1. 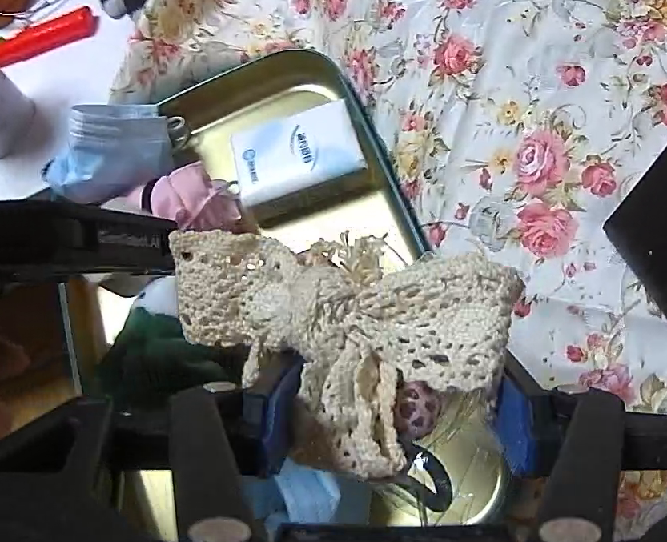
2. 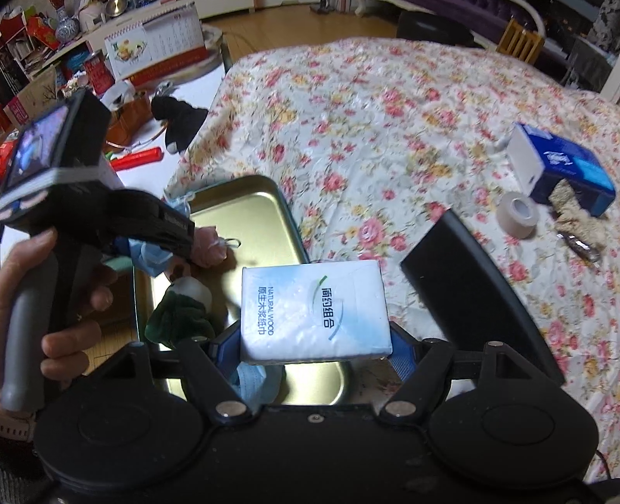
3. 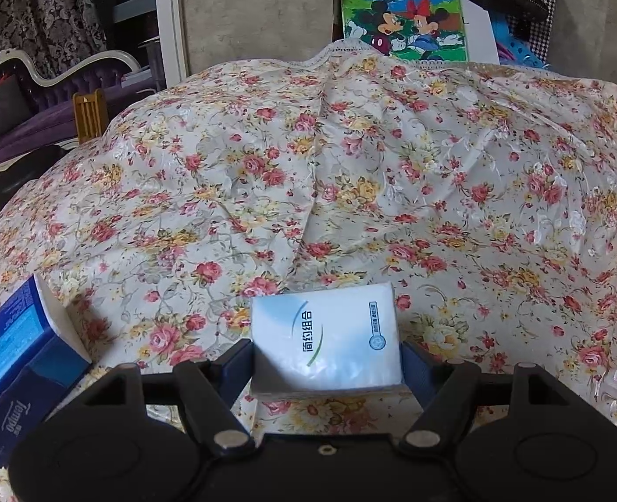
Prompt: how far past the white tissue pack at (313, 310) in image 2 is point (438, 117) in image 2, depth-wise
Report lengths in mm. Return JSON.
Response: {"estimate_mm": 217}

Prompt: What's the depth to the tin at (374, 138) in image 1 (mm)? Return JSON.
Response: {"estimate_mm": 318}

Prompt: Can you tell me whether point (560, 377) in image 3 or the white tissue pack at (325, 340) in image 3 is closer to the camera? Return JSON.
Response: {"estimate": "white tissue pack at (325, 340) in image 3"}

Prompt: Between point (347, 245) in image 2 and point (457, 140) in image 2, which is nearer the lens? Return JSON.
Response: {"estimate": "point (347, 245) in image 2"}

